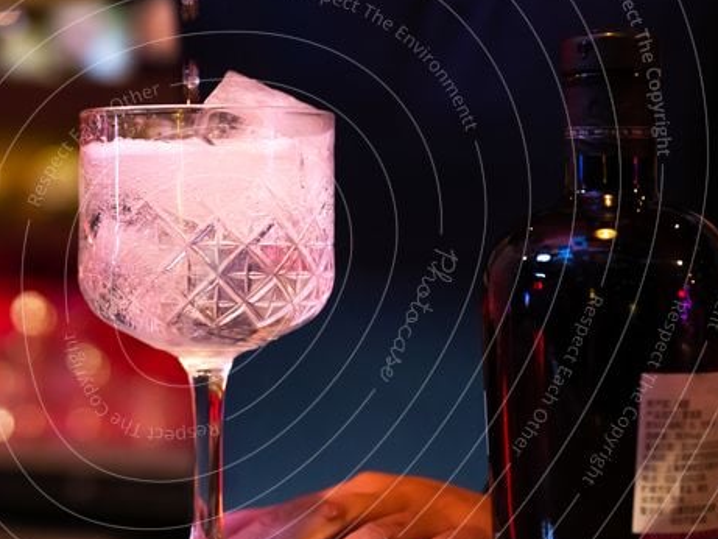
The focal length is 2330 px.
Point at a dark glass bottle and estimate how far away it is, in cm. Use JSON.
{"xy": [614, 393], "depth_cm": 82.7}
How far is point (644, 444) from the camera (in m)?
0.829
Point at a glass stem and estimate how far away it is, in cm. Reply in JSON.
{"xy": [206, 475], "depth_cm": 94.4}
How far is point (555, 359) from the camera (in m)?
0.834
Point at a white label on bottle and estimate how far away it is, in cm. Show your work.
Location: (684, 452)
Endpoints: (675, 533), (693, 374)
Size in pixels = √((693 - 675)² + (533 - 374)²) = 160 px
Real size ≈ 5.7 cm
Distance from the camera = focal length × real size / size in pixels = 2330 × 5.7 / 160 = 83.0 cm
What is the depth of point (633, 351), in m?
0.827
